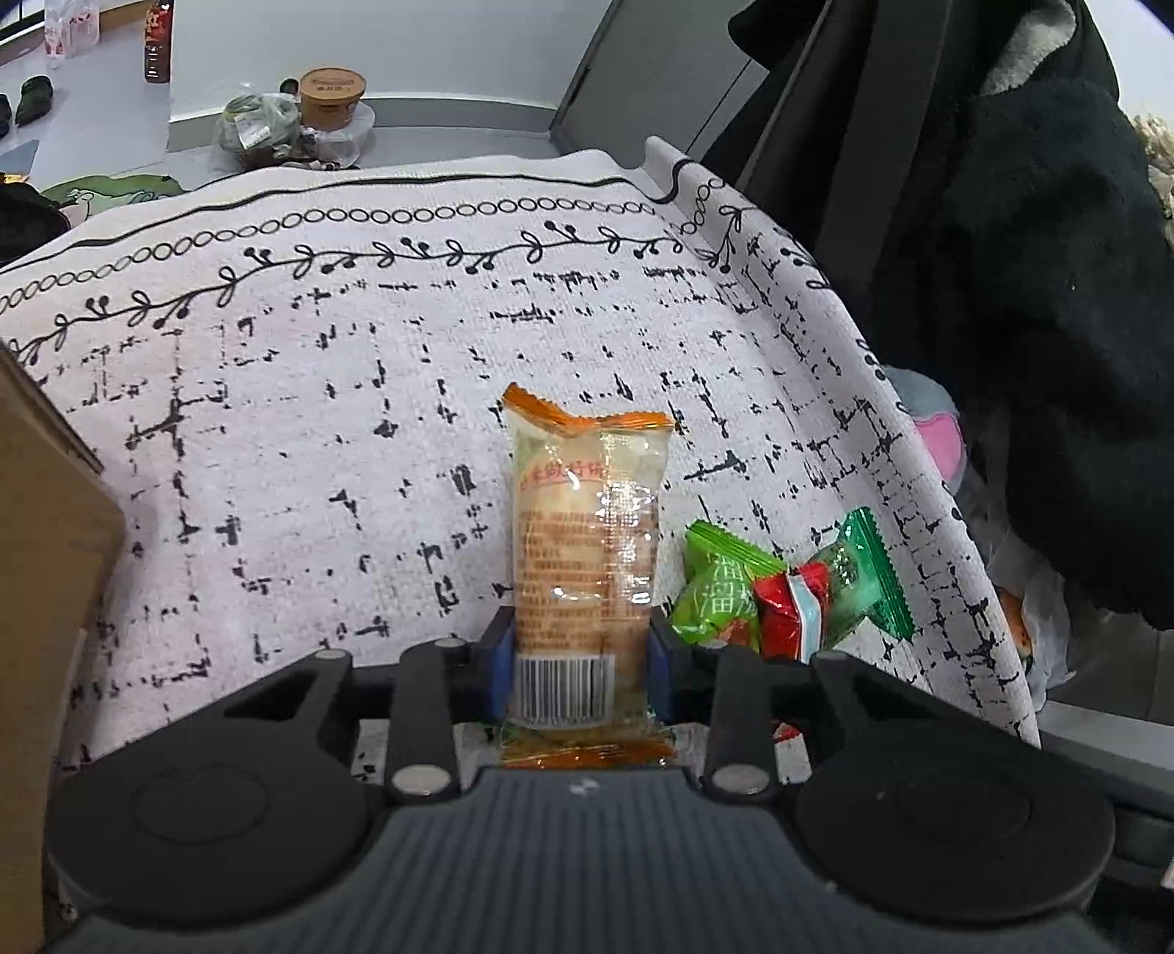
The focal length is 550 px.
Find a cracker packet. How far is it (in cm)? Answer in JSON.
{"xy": [588, 478], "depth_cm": 13.2}
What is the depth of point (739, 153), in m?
0.397
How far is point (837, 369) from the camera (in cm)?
24.0
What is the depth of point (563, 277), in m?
0.238
